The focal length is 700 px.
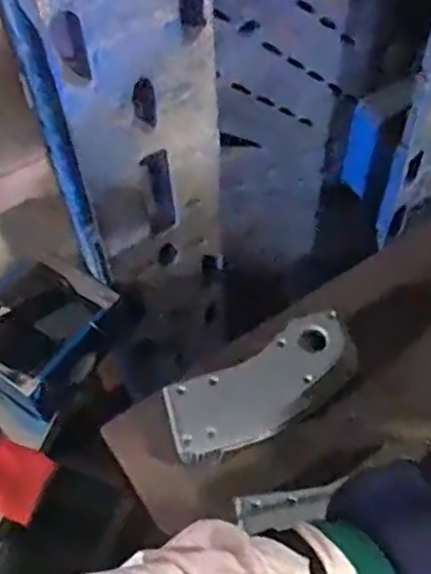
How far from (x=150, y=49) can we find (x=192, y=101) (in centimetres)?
7.7

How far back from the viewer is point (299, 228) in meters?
1.140

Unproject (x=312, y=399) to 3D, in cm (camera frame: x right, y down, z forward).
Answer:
(8.7, 10.1, 63.4)

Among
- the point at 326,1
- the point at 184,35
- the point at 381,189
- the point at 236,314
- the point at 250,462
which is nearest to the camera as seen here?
the point at 184,35

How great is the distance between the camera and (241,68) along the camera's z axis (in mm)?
793

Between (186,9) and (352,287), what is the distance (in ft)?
1.085

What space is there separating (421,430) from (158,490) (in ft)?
0.815

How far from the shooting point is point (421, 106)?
0.846m

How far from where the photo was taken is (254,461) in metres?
0.651

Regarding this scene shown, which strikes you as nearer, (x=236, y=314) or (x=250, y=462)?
(x=250, y=462)

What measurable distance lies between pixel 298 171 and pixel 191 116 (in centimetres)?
38.7

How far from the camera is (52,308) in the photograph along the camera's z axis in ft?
2.767

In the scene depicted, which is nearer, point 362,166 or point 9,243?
point 9,243

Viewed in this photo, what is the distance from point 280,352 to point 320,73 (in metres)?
0.422

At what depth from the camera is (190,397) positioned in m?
0.616

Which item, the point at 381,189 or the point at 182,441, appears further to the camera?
the point at 381,189

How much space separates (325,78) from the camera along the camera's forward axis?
2.933 ft

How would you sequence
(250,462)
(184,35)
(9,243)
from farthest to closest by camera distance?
(9,243) > (250,462) > (184,35)

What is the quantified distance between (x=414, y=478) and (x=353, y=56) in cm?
61.1

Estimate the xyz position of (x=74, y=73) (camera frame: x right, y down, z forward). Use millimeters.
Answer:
(-112, -171, 552)

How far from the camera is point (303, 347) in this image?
2.056 ft

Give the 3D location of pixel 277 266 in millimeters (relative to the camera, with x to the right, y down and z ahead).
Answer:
(102, -34, 1164)

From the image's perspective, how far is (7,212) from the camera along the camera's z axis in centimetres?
87.8
